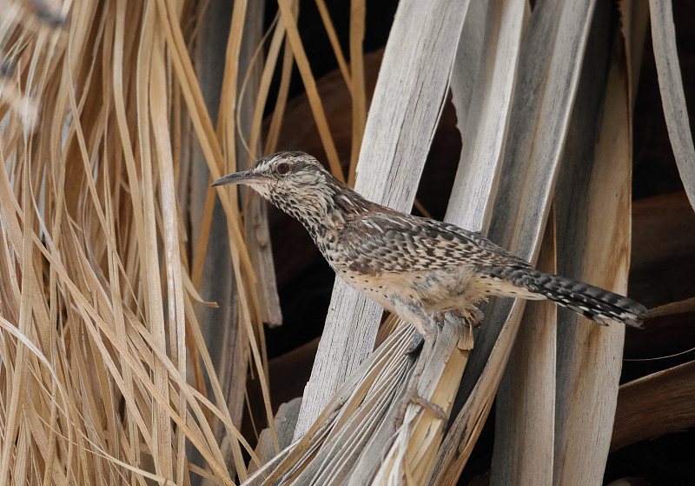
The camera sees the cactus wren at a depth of 16.0 inches.
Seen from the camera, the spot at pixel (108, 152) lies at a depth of 19.2 inches.
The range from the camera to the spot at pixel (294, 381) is 20.3 inches.
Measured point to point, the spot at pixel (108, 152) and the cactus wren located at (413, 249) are 6.9 inches apart.
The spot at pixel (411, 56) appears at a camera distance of 18.1 inches.
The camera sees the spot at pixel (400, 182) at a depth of 17.6 inches.
